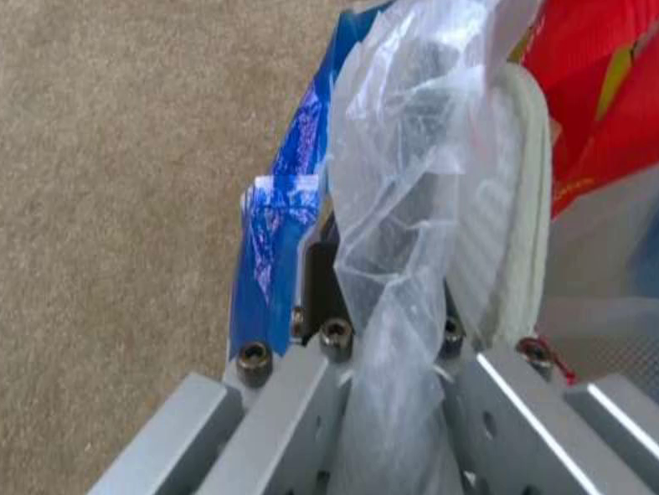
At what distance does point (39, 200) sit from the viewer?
1.178 ft

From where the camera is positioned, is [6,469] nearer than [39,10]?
Yes

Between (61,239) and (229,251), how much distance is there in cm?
14.4

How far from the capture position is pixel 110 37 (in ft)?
1.38

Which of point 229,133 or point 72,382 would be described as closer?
point 72,382

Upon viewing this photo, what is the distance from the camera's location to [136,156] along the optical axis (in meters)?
0.39

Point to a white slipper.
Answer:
[522, 209]

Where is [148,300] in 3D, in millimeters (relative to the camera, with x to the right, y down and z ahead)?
(-157, 34, 353)

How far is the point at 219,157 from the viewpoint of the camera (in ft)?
1.32

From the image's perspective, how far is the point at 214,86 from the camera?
1.393 feet

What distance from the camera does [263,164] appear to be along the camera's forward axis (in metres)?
0.41

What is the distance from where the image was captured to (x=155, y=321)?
349 mm

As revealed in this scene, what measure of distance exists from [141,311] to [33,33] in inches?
9.91

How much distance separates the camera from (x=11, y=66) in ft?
1.28

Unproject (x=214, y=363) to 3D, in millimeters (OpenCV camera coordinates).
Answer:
(-98, 73, 349)

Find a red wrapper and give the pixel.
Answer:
(626, 59)

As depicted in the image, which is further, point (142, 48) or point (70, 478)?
point (142, 48)

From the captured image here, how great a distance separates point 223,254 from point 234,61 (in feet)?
0.55

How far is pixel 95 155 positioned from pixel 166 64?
10.1cm
